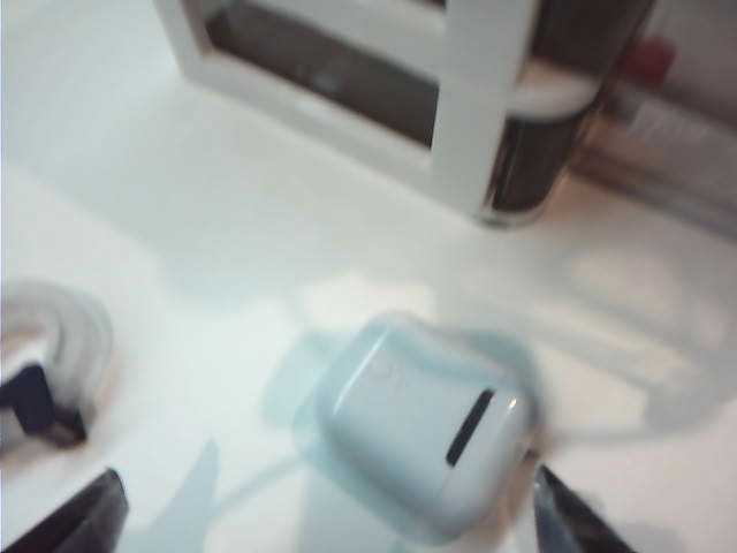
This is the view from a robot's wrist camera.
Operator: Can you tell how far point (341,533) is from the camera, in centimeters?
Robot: The depth is 14.0 cm.
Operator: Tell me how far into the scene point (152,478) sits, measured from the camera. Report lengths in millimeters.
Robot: The camera is 146 mm from point (152,478).
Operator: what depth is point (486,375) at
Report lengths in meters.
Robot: Its depth is about 0.140 m.
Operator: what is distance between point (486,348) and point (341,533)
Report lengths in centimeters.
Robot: About 6.8 cm, straight-line.
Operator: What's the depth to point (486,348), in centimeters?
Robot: Point (486,348) sits about 16.4 cm away.
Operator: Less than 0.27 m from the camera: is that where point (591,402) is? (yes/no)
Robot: yes
